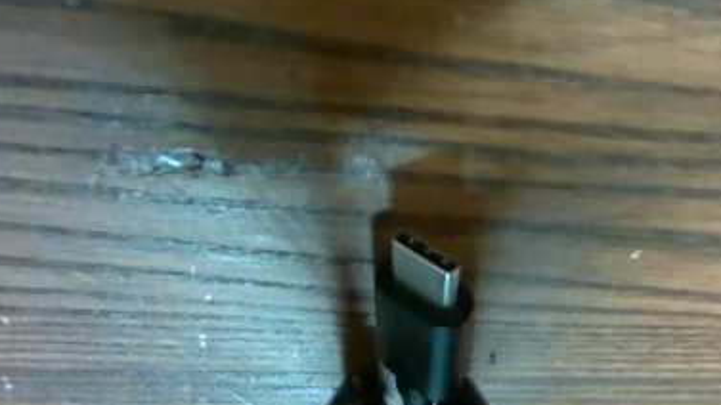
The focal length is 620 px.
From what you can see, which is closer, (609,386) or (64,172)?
(64,172)

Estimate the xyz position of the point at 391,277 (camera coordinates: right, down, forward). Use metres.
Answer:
(0.004, 0.009, 0.078)

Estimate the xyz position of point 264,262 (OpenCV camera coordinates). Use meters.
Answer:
(-0.011, 0.007, 0.077)

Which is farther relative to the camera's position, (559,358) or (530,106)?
(559,358)

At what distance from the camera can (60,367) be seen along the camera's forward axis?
92mm

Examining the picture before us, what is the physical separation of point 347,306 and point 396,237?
0.050 ft

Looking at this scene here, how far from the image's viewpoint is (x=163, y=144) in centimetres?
6.5

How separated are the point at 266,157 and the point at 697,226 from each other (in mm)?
53

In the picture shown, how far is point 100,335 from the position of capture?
0.09 m

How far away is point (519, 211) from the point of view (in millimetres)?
71

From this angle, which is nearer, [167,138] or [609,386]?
[167,138]

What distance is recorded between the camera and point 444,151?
0.214 feet

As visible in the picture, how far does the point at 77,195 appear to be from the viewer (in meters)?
0.07

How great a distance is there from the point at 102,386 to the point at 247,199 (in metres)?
0.04

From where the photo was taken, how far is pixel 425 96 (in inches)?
2.38

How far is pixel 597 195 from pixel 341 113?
31 millimetres

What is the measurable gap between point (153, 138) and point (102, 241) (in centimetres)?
1.7

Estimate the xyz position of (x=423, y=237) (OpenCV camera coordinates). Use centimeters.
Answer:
(0.8, 0.4, 7.5)

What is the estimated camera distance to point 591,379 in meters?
0.10

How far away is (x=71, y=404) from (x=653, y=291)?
87mm

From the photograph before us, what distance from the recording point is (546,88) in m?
0.06
